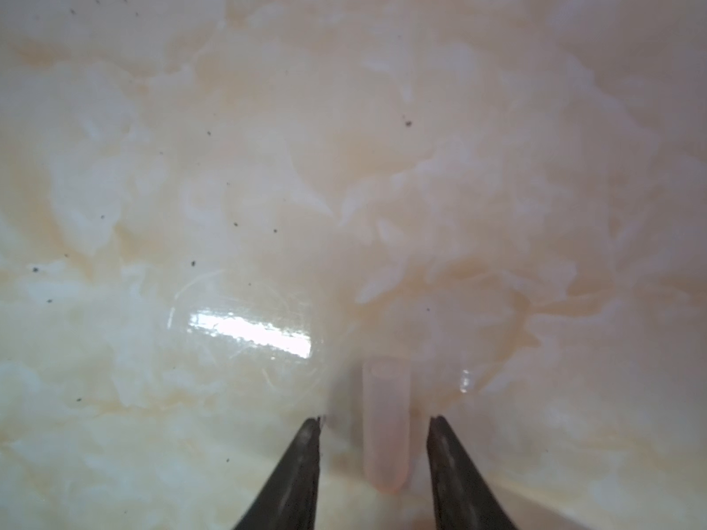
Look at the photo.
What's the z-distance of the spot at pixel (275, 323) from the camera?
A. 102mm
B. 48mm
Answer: A. 102mm
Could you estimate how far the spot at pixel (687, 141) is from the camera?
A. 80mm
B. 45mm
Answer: A. 80mm
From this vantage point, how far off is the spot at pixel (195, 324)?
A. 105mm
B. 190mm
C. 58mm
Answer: A. 105mm
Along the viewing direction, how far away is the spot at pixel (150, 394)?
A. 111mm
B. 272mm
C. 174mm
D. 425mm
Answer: A. 111mm
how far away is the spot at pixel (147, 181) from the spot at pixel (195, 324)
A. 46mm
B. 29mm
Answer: A. 46mm
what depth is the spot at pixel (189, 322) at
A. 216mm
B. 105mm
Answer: B. 105mm
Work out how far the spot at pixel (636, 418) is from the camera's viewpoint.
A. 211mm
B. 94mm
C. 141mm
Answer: B. 94mm
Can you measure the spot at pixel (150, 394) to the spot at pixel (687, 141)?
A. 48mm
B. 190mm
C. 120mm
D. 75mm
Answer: B. 190mm
